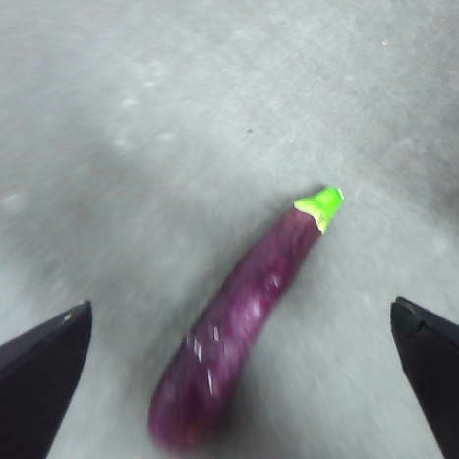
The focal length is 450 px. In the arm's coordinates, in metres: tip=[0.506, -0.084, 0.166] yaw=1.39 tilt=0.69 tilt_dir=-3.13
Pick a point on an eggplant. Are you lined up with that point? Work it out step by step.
Eggplant: pixel (236, 326)
Going straight down, the gripper lands at: (281, 342)
Offset right in the picture ≈ -0.022 m
Offset up in the picture ≈ 0.007 m
Picture right, in the arm's axes = (cos(yaw), sin(yaw)) = (cos(1.39), sin(1.39)) = (0.180, 0.984)
Picture up, in the arm's axes = (-sin(yaw), cos(yaw)) = (-0.984, 0.180)
Move = offset right · picture right + offset up · picture up = -0.022 · (0.180, 0.984) + 0.007 · (-0.984, 0.180) = (-0.011, -0.020) m
New position = tip + move = (0.506, -0.084) + (-0.011, -0.020) = (0.495, -0.104) m
Distance to move = √((-0.011)² + (-0.020)²) = 0.023 m
Lined up (within 0.02 m)? 0.023 ≥ 0.02, so no
